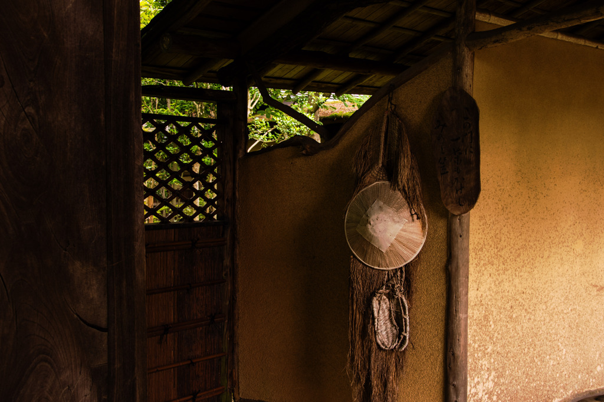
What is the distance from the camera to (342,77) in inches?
177

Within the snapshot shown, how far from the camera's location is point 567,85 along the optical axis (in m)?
2.78

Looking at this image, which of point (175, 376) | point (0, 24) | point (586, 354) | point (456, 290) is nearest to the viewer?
point (0, 24)

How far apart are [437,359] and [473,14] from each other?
1768 mm

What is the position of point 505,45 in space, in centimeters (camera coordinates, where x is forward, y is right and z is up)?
(246, 109, 83)

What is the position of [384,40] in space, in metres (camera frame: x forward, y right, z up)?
(3.80, 0.68, 1.32)

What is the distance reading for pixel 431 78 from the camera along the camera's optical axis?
8.04 ft

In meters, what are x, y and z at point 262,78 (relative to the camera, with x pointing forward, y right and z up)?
(4.10, -0.35, 1.09)

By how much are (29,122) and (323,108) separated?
787 cm

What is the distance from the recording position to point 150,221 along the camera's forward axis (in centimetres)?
838

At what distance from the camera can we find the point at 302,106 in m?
7.68

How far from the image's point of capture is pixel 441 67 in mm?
2402

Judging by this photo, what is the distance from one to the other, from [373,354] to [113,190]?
1.87 m

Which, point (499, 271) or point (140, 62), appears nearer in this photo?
point (140, 62)

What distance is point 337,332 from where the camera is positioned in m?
3.06

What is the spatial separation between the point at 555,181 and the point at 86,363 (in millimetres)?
2681

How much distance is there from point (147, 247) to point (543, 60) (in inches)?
108

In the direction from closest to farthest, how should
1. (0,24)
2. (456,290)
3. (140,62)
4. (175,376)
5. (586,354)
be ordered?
(0,24)
(140,62)
(456,290)
(586,354)
(175,376)

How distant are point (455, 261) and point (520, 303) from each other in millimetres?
579

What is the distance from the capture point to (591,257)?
2941 mm

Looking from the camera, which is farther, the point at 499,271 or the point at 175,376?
the point at 175,376

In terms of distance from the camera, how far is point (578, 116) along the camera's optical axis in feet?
9.29

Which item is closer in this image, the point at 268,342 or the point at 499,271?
the point at 499,271
